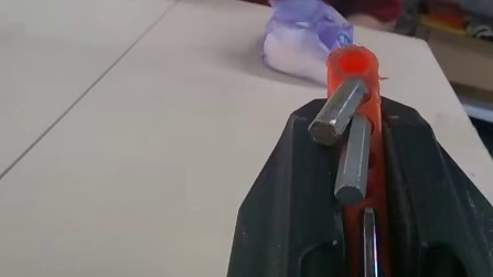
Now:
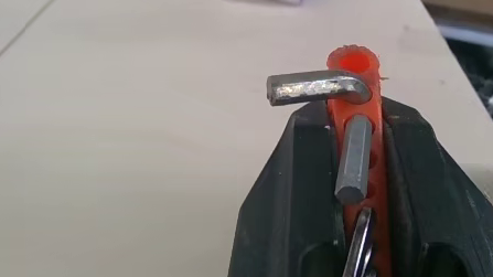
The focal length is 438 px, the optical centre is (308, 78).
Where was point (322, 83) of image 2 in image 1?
moved
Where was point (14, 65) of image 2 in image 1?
[72, 132]
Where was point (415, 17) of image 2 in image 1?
[446, 105]
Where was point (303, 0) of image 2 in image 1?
hidden
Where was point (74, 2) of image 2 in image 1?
[128, 74]
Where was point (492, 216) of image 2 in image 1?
on the gripper
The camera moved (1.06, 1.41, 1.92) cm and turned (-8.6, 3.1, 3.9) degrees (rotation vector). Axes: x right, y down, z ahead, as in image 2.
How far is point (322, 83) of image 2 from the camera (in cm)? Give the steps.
In image 1: it moved, so can't triangulate
Estimated depth ≈ 7.6 cm
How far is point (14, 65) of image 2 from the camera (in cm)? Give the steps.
In image 1: (72, 132)
Lens distortion: small
With the camera's turn undone = (72, 132) rotated by (8.6, -3.1, -3.9) degrees = (45, 84)
Disparity in x = 45 - 14 = 31 px
Pixels from centre = 45 - 308 = -263 px
Depth = (focal length · move right - pixels from centre · move ahead) / disparity = (438 · 1.06 - (-263) · 1.92) / 31 = (464.28 - (-504.96)) / 31 = 969.24 / 31 = 31.3 cm
